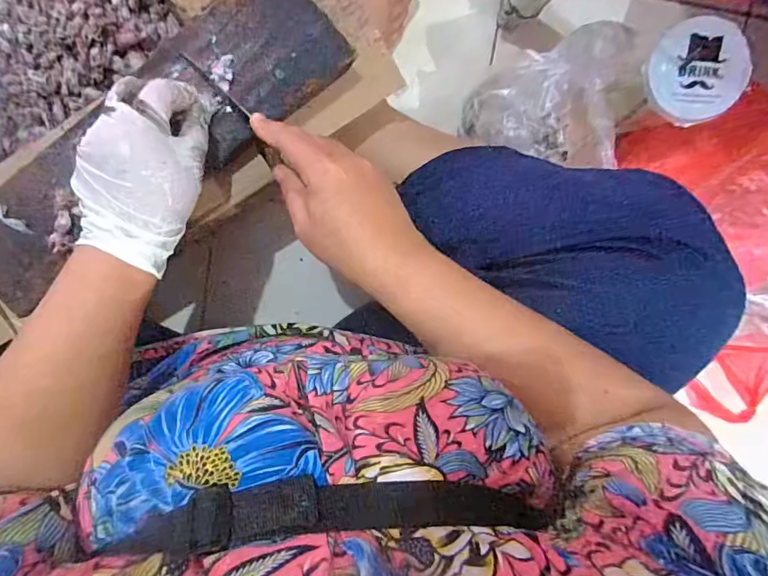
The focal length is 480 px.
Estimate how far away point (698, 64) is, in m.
0.43
